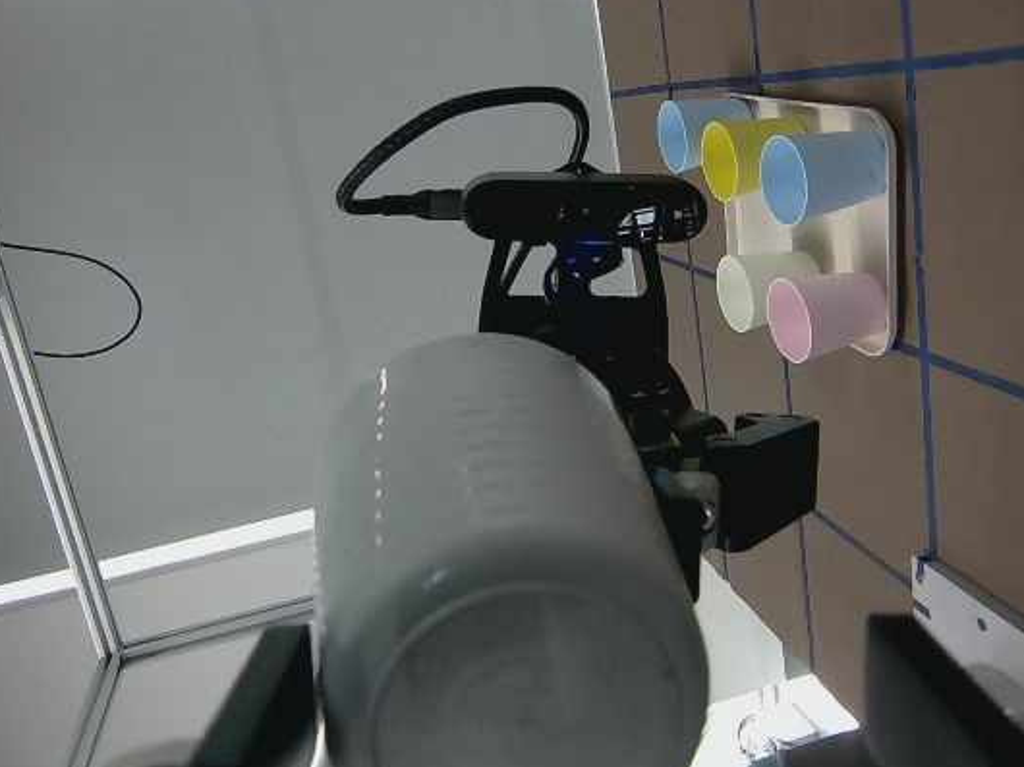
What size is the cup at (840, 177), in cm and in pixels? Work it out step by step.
Actual span: about 10.1 cm
Edge pixels: (762, 181), (885, 175)
Span in pixels = sqrt((885 - 762)^2 + (181 - 175)^2) = 123 px
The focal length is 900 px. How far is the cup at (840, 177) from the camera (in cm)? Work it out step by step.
Distance from the camera = focal length * actual span / span in pixels = 900 * 10.1 / 123 = 73.9 cm
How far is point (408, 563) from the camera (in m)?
0.138
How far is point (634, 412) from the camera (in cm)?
25.6
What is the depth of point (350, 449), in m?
0.183
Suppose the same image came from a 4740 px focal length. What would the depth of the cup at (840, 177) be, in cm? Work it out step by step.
Distance from the camera = focal length * actual span / span in pixels = 4740 * 10.1 / 123 = 389.2 cm
